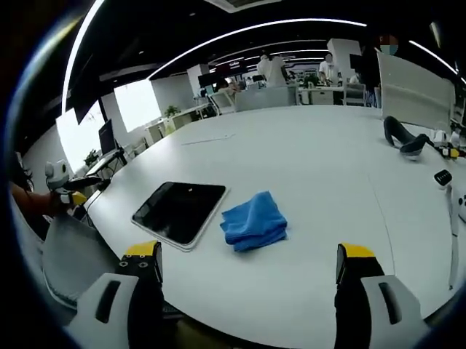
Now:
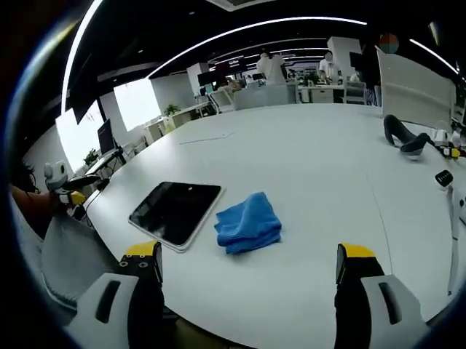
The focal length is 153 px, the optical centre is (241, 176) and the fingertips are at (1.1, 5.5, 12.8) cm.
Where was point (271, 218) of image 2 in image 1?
[277, 217]
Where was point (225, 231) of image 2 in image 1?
[232, 229]
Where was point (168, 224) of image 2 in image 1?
[172, 223]
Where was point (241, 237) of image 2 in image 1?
[249, 234]
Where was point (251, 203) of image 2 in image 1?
[256, 202]
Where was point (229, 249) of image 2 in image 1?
[237, 246]
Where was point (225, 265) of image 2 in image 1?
[230, 264]
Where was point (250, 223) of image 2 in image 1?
[256, 221]
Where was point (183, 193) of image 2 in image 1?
[184, 194]
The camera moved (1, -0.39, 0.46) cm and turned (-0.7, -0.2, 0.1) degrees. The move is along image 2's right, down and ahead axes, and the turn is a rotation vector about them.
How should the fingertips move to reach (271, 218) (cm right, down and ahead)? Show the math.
Match in image 1: (277, 217)
Lens distortion: small
With the camera's turn undone = (277, 217) rotated by (0.7, 0.2, -0.1) degrees = (278, 215)
Disparity in x = 278 - 271 = 7 px, too small to triangulate
Depth ≈ 21.9 cm
Right of the camera ≈ 4.5 cm
Down from the camera ≈ 6.3 cm
Offset = (right, down, depth) - fingertips = (4.5, 6.3, 21.9) - (1.1, 5.5, 12.8) = (3.4, 0.8, 9.1) cm
Is that point where the fingertips would close? no
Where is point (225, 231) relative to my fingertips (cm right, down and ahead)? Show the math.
Match in image 1: (232, 229)
Lens distortion: small
With the camera's turn undone = (232, 229) rotated by (0.7, 0.2, -0.1) degrees = (233, 227)
Disparity in x = 233 - 225 = 8 px, too small to triangulate
Depth ≈ 20.4 cm
Right of the camera ≈ -2.2 cm
Down from the camera ≈ 7.7 cm
Offset = (right, down, depth) - fingertips = (-2.2, 7.7, 20.4) - (1.1, 5.5, 12.8) = (-3.3, 2.2, 7.6) cm
Is that point where the fingertips would close? no
